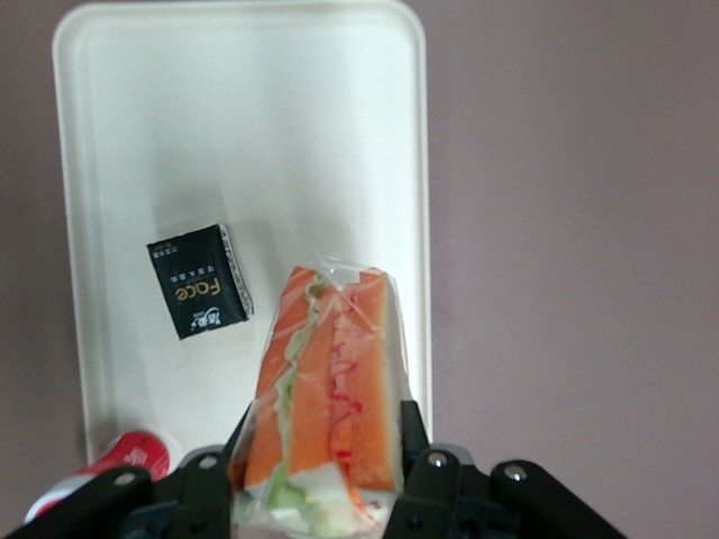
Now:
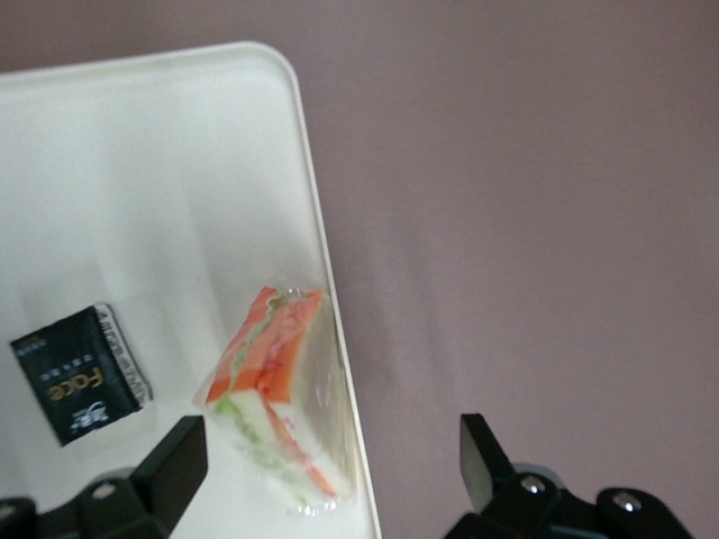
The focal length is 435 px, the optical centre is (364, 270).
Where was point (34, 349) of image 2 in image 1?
[167, 254]
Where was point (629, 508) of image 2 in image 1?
on the gripper
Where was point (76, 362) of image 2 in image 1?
[201, 270]
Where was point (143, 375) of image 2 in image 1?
[248, 291]
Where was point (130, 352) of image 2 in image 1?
[239, 269]
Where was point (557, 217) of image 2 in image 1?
[643, 208]
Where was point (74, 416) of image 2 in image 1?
[194, 316]
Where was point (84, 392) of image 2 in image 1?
[204, 297]
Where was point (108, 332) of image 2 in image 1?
[227, 250]
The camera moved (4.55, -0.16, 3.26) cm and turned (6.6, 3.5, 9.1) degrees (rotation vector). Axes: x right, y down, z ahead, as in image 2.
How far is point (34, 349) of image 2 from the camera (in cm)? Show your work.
In image 1: (167, 254)
Lens distortion: small
Corrected for the turn = (167, 254) rotated by (-6.6, -3.5, -9.1) degrees = (137, 339)
Shift in x = 137 − 34 = 103 px
Pixels from centre = 137 − 364 = -227 px
Depth = (focal length × move right − pixels from centre × move ahead) ÷ shift = (435 × 4.55 − (-227) × 3.26) ÷ 103 = (1979.25 − (-740.02)) ÷ 103 = 2719.27 ÷ 103 = 26.4 cm
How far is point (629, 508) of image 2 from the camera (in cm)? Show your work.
In image 1: it moves with the camera, so can't triangulate
Estimated depth ≈ 8.6 cm
